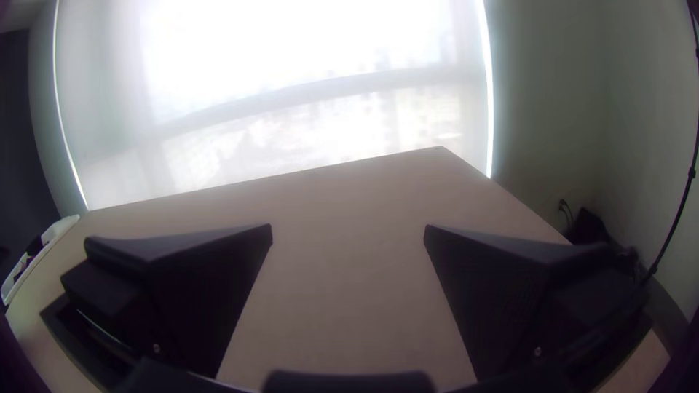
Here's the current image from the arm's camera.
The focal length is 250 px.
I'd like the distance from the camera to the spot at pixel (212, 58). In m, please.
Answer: Approximately 0.640 m
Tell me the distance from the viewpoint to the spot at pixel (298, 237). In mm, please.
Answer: Approximately 329 mm
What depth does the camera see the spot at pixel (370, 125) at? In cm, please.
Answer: Approximately 75.2 cm
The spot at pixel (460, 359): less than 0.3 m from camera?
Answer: Yes
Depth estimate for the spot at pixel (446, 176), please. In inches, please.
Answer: Approximately 16.8 in
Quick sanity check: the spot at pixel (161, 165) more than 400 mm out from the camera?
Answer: Yes
